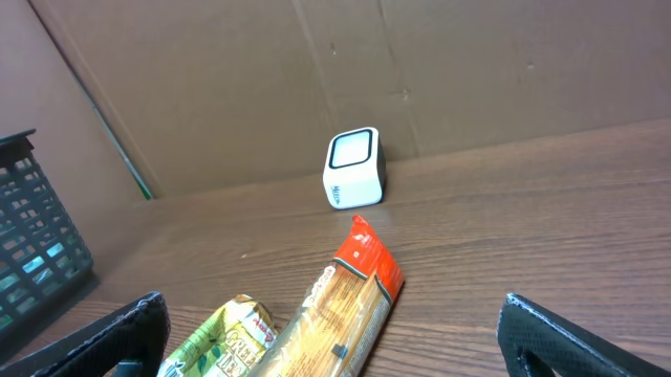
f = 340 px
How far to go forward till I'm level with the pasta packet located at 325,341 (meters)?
0.122 meters.

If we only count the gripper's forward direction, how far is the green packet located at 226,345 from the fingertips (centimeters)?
15.2 centimeters.

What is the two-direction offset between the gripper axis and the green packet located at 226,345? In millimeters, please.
99 millimeters to the left, 192 millimeters down.

